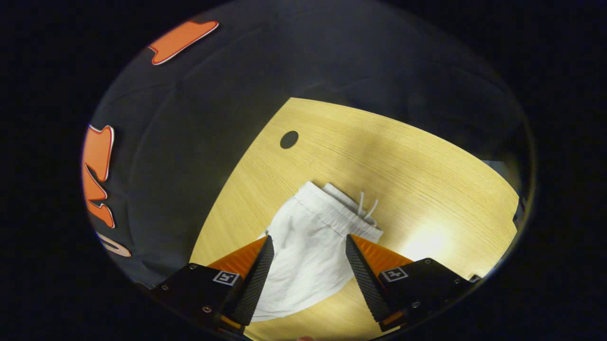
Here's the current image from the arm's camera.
Q: Roughly how far is pixel (363,96) from pixel (183,233) in the actual scene? Reply in plain English.
A: Pixel (363,96) and pixel (183,233) are 35.1 inches apart.
Q: Say how far pixel (367,270) is from pixel (193,124). Reply in plain English.
A: The straight-line distance between pixel (367,270) and pixel (193,124) is 15.7 inches.
Q: i need the depth for pixel (193,124)
Reply in plain English.
A: From where the picture was taken, pixel (193,124) is about 10.1 inches away.
